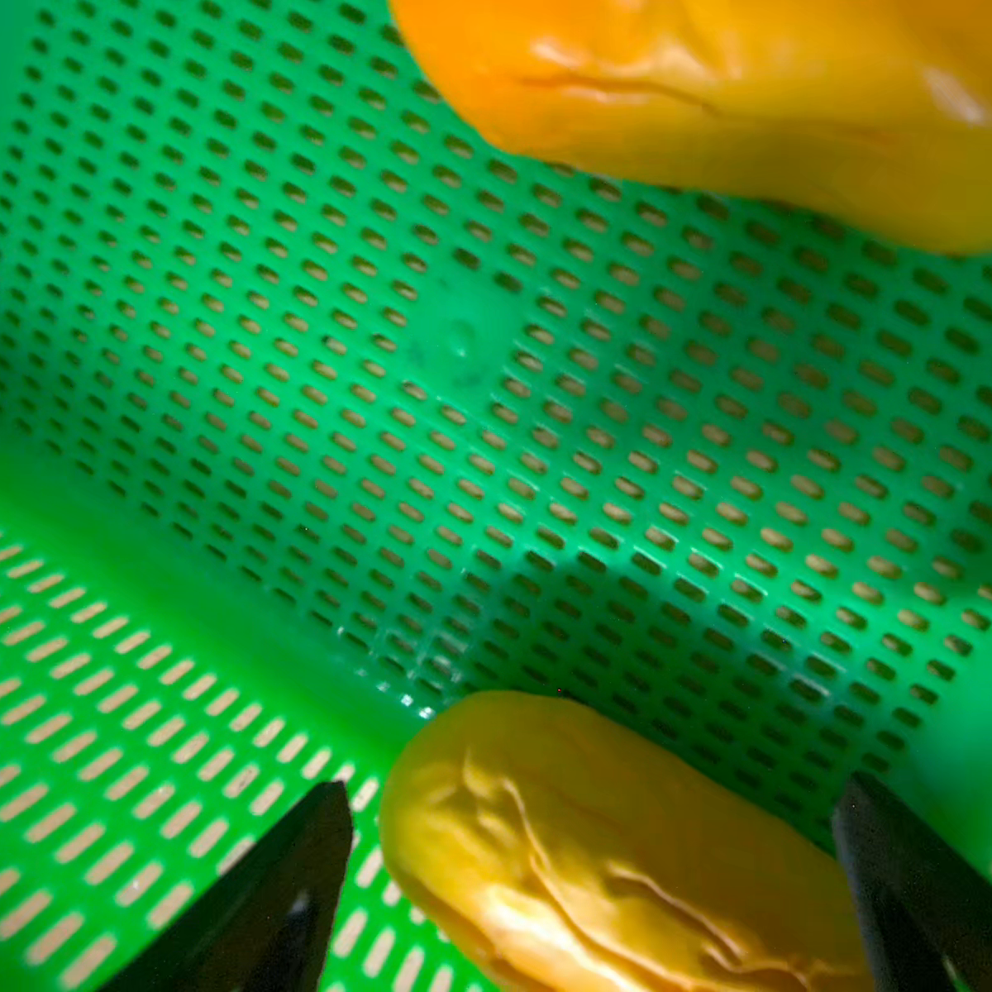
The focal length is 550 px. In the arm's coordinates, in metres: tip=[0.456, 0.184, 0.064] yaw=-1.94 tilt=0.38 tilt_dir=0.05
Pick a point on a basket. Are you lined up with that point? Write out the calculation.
Basket: pixel (291, 418)
Spot straight below the gripper: (613, 680)
Gap right in the picture ≈ -0.087 m
Gap up in the picture ≈ 0.062 m
Picture right, in the arm's axes = (cos(yaw), sin(yaw)) = (cos(-1.94), sin(-1.94)) = (-0.361, -0.933)
Picture up, in the arm's axes = (-sin(yaw), cos(yaw)) = (0.933, -0.361)
Move = gap right * picture right + gap up * picture up = -0.087 * (-0.361, -0.933) + 0.062 * (0.933, -0.361) = (0.089, 0.059) m
Target = tip + move = (0.456, 0.184) + (0.089, 0.059) = (0.545, 0.243) m
Length of the move = sqrt(0.089^2 + 0.059^2) = 0.107 m
Lined up (within 0.02 m)? 0.107 >= 0.02, so no
